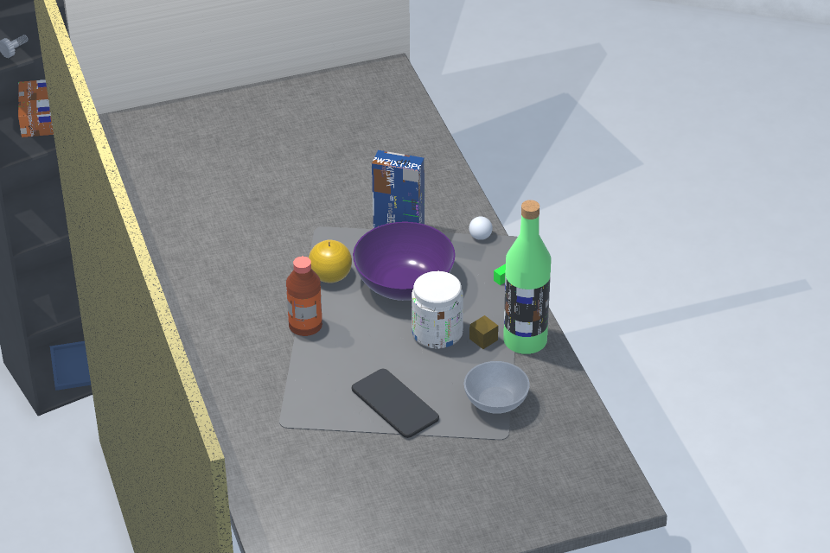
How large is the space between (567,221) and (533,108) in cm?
47.5

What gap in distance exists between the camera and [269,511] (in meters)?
3.421

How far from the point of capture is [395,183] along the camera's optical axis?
3.808 m

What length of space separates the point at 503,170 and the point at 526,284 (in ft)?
6.446

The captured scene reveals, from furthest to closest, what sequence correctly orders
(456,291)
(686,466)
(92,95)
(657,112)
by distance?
1. (657,112)
2. (686,466)
3. (92,95)
4. (456,291)

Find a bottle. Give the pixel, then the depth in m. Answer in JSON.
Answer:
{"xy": [303, 298], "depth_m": 3.667}

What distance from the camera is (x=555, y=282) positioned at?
519.8 centimetres

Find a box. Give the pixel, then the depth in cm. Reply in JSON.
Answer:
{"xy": [398, 188], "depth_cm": 381.4}

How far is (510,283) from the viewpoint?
360.0 centimetres

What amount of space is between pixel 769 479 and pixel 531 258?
137.9 cm

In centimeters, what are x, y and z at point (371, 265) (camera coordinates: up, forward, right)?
(1.9, 383.3, -7.8)

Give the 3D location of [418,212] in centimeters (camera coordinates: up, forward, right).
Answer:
(11.6, 383.9, 0.7)

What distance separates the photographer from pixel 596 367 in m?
4.977

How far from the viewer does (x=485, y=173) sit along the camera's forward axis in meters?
5.517

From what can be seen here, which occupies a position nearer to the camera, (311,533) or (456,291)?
(311,533)

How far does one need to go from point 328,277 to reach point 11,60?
923 mm

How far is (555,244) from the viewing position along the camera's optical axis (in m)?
5.304

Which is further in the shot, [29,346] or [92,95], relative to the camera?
[29,346]

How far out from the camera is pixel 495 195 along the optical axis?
5.449 meters
